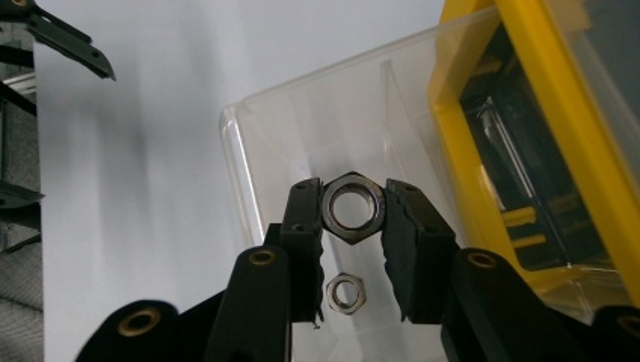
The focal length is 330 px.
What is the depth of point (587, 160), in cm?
9.7
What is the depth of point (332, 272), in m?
0.217
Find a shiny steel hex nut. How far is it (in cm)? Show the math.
Location: (343, 306)
Endpoints: (346, 273), (346, 314)
Size in pixels = 314 - 273 = 41 px
Physical size ~ 2.1 cm
Distance from the camera = focal length * physical size / size in pixels = 330 * 2.1 / 41 = 16.9 cm
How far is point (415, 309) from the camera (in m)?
0.077
